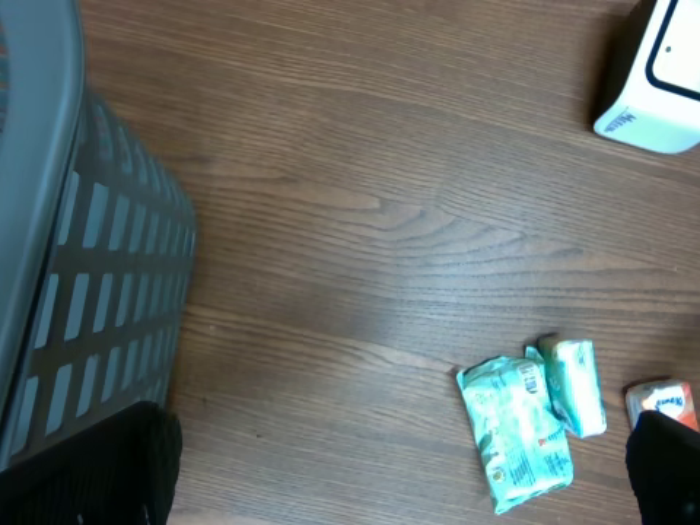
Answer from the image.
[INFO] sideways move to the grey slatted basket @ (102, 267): left by 12.7 cm
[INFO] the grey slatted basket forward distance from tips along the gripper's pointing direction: 11.0 cm
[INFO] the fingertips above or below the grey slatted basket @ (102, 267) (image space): below
